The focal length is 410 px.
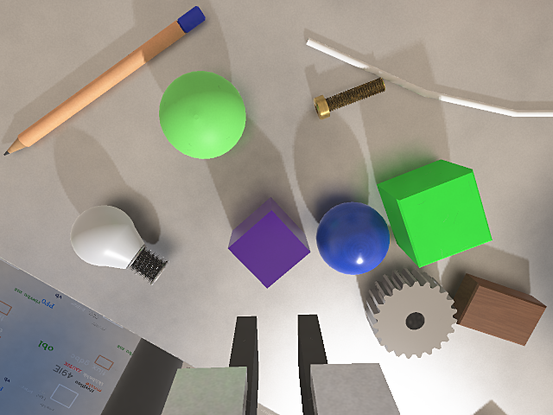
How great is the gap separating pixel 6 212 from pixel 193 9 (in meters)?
0.156

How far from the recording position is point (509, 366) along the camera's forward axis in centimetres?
27.3

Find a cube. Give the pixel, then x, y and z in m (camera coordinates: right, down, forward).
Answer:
(269,243), at (-0.004, 0.019, 0.215)

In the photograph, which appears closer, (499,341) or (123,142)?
(123,142)

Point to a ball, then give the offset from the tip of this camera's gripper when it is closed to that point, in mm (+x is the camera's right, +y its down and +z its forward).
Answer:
[352,238], offset (38, -29, 70)

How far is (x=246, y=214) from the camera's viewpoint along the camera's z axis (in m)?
0.242

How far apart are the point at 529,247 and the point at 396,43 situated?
0.148 m

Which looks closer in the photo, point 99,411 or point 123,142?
point 123,142

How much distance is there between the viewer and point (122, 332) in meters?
1.255

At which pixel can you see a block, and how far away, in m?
(435,211), 0.204 m

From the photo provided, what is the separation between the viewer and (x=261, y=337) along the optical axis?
26.2cm

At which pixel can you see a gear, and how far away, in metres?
[405, 301], 0.237 metres

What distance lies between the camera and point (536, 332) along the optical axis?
26.7 centimetres

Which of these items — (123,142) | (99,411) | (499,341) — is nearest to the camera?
(123,142)

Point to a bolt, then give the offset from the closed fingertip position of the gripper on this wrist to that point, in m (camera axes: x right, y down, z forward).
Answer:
(347, 98), offset (0.037, -0.103, 0.081)

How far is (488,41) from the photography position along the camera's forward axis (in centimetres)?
22.3

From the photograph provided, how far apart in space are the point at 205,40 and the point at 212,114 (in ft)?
0.185

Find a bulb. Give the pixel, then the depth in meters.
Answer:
(113, 242), 0.213 meters

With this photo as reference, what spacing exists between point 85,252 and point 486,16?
0.244 meters

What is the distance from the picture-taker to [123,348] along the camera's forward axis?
1.269m

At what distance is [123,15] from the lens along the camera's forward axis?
215 millimetres

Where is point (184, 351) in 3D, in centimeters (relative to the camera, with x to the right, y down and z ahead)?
(-5.9, 9.2, 26.3)

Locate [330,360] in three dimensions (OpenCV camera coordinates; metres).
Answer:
(0.035, 0.100, 0.268)
